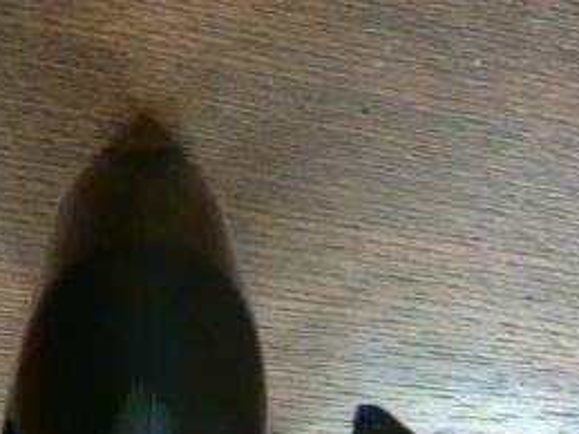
Query: Estimate the distance that separates the spot at 423,153 and the spot at 150,403. (in centimetres) Reply in plain English.
Result: The direct distance between the spot at 423,153 and the spot at 150,403 works out to 9.7 cm.
Query: Estimate the distance that separates the spot at 141,52 and the spot at 229,229. (in centimetres) Reply in plain English.
Result: The direct distance between the spot at 141,52 and the spot at 229,229 works out to 4.1 cm.
Query: Estimate the distance that separates the spot at 124,182 and the spot at 271,99. (in centimetres) Reply in plain English.
Result: The direct distance between the spot at 124,182 and the spot at 271,99 works out to 3.7 cm.
